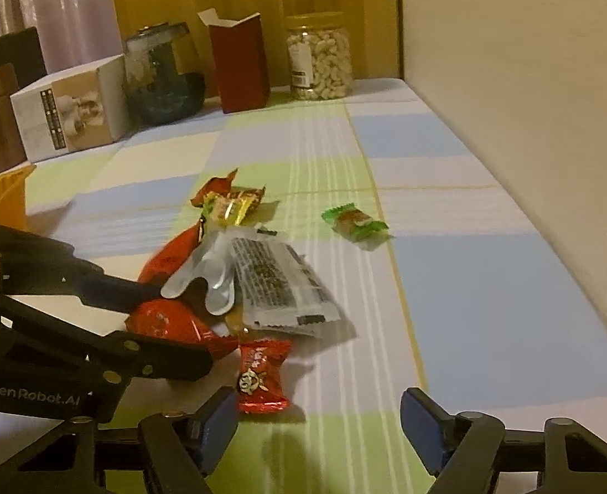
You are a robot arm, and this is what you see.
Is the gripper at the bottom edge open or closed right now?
The gripper is open, with a wide gap between its two jaws.
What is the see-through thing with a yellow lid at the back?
A jar full of pale pieces
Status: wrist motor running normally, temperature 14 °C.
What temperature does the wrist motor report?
14 °C
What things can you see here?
There are wrapped candies, a clear printed packet, boxes, jars and black robot parts on and around a checked tablecloth.
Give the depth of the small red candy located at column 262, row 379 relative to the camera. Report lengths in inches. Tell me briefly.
Roughly 7.3 in from the viewpoint.
